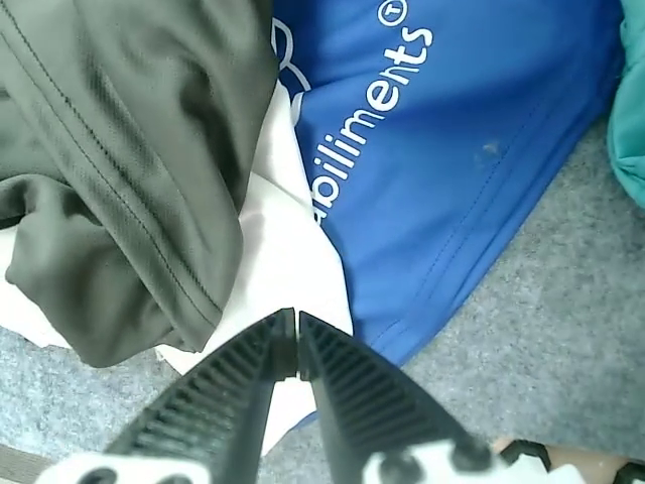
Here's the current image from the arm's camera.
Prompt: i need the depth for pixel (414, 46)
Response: Roughly 7.6 inches

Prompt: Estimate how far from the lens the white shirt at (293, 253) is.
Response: Roughly 8.5 inches

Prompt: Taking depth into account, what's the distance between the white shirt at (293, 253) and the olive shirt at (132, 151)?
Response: Roughly 3.2 inches

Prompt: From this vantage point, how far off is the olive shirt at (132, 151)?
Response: Roughly 6.9 inches

